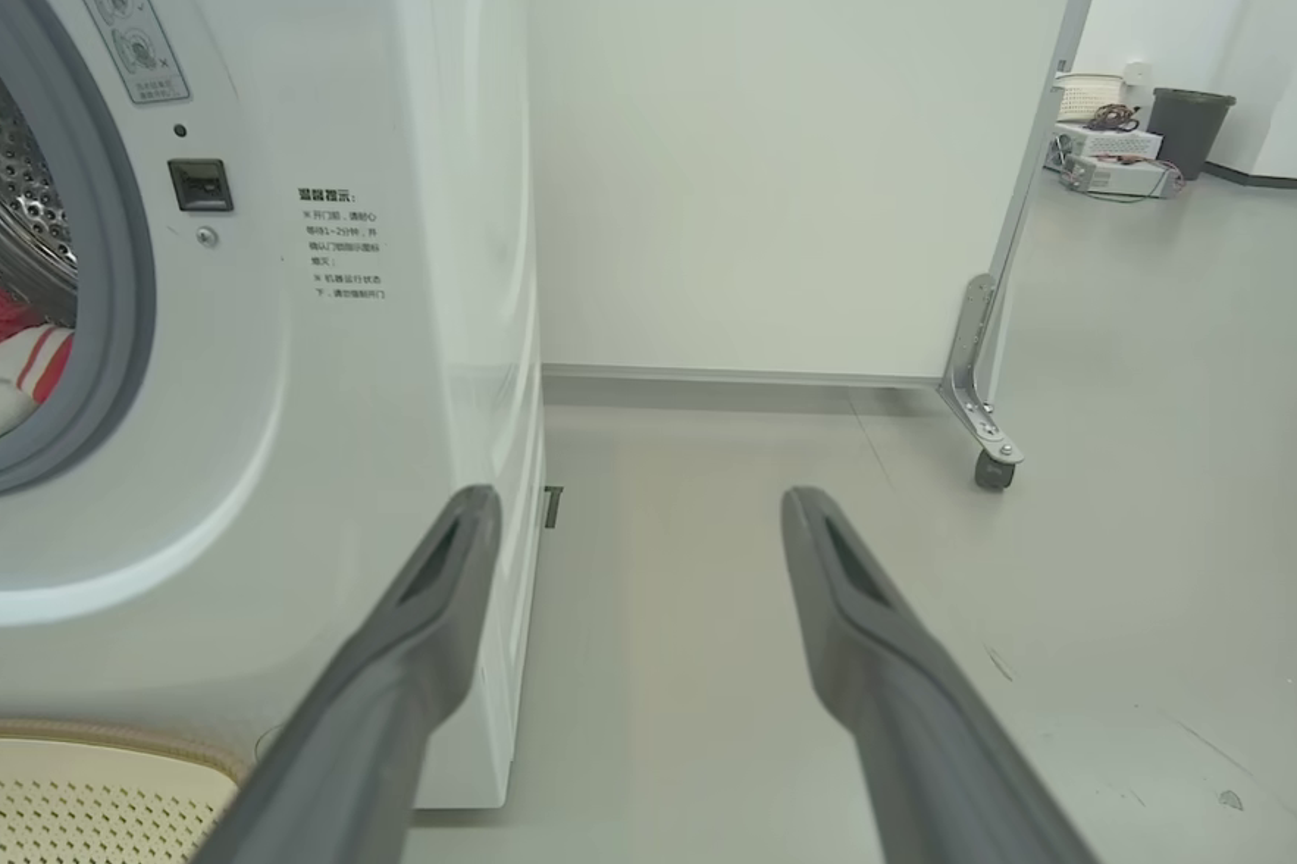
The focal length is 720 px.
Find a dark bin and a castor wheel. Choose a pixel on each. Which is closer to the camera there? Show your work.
Dark bin: pixel (1190, 113), depth: about 235.9 cm
Castor wheel: pixel (995, 473), depth: about 88.8 cm
Comparison: 88.8 < 235.9
Answer: castor wheel
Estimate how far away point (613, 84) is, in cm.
78.0
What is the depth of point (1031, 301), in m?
1.454
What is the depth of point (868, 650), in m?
0.074
